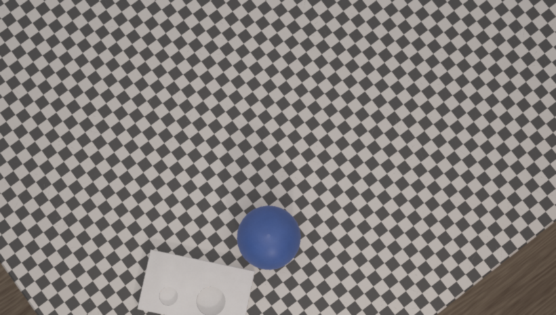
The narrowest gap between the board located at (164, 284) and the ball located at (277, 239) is 0.011 meters.
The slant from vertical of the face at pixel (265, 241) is 79°.
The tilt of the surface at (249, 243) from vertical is 51°.
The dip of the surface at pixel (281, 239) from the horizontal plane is 24°.
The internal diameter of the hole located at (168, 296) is 0.020 meters.
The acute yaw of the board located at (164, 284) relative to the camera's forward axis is 80°.
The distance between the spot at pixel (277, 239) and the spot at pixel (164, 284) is 0.138 meters.
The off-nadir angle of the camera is 8°.
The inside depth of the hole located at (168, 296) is 0.005 meters.
